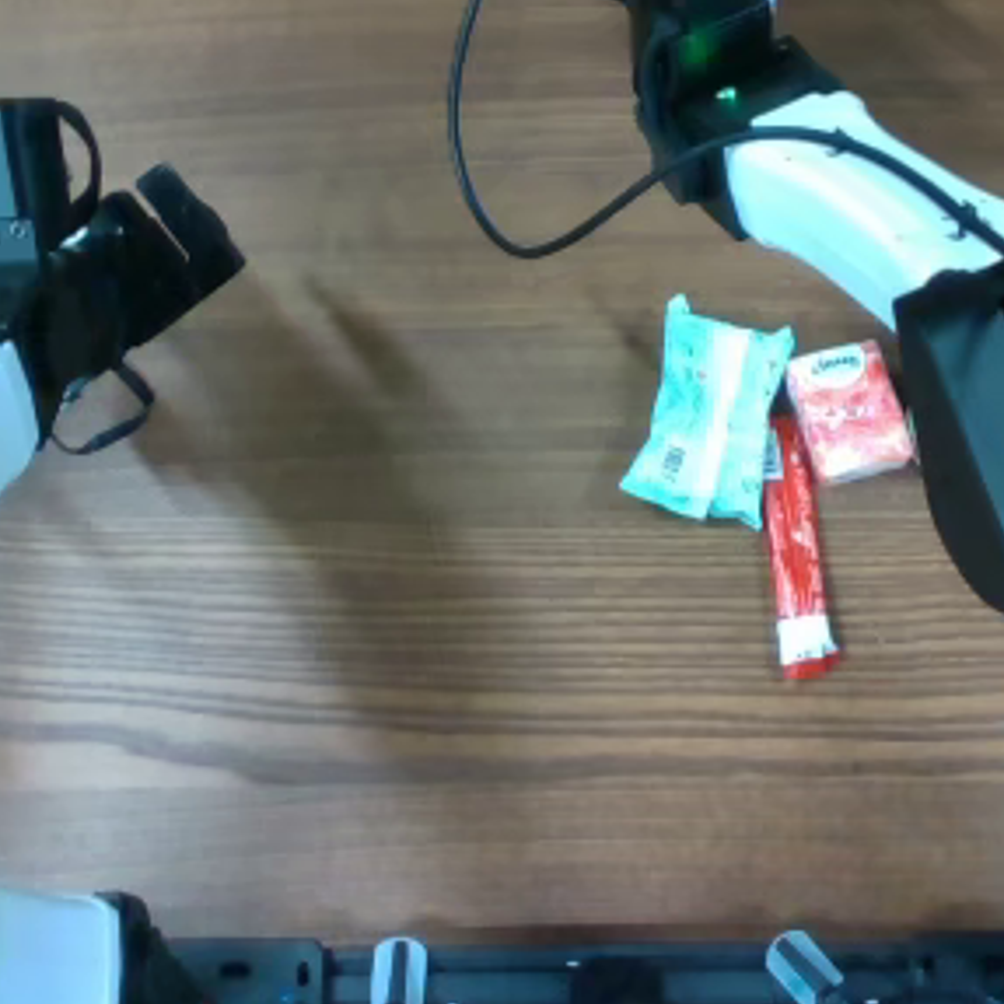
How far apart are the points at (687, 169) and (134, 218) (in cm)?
27.2
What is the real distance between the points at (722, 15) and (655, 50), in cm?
4.6
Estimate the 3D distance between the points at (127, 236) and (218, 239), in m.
0.045
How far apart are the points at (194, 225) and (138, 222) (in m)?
0.030
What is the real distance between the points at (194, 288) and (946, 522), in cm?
38.9
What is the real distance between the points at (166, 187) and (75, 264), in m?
0.085
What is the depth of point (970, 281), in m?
0.555
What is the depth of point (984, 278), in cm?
56.7
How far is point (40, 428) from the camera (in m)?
0.631
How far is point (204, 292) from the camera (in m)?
0.802
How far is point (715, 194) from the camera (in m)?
0.751
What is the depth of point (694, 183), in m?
0.743
